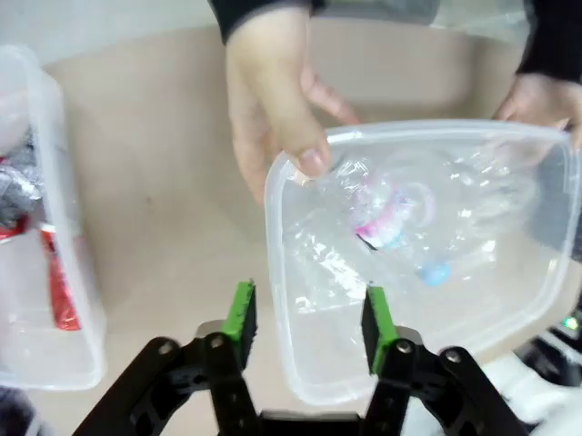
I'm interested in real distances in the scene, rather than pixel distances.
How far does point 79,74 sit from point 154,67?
0.280 ft

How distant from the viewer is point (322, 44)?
0.322 meters

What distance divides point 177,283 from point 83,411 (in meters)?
0.292

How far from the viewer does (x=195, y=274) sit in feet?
1.191

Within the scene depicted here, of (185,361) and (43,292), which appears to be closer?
(185,361)

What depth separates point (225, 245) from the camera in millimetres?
362

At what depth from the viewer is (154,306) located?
0.361 meters

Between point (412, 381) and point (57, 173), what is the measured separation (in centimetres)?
33.3

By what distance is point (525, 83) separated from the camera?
0.277 meters

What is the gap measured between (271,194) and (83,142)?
0.247m

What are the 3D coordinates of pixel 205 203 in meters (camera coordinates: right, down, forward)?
(-0.092, -0.020, 0.345)

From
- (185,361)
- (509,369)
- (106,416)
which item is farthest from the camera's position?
(509,369)

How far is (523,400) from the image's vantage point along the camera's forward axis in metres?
0.546

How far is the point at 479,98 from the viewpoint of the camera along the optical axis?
38.4cm

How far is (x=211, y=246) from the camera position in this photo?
359mm

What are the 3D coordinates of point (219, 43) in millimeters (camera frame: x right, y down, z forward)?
(-73, -185, 299)

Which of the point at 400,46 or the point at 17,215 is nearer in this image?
the point at 17,215

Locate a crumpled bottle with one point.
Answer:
(386, 213)
